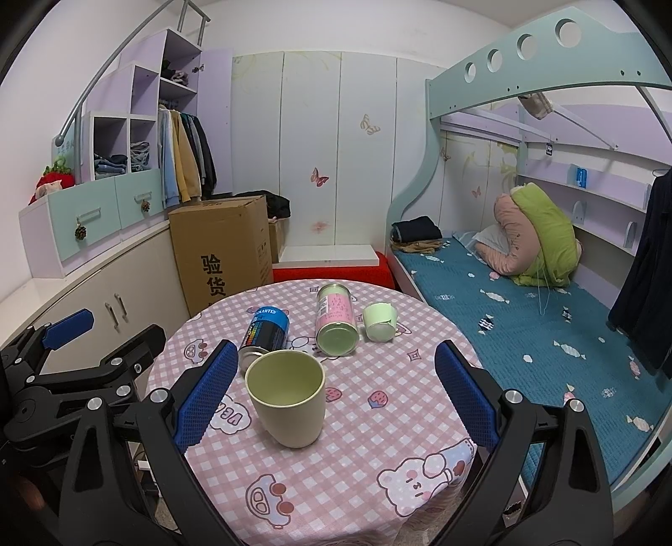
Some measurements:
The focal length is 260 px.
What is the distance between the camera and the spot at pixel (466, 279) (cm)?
roughly 130 centimetres
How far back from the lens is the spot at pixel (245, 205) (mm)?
roughly 1070 millimetres
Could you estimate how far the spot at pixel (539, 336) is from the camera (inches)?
roughly 32 inches
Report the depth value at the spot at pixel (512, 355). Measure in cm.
roughly 74 centimetres
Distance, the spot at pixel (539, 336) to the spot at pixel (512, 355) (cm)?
roughly 22 centimetres
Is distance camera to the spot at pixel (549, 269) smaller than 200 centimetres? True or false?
true
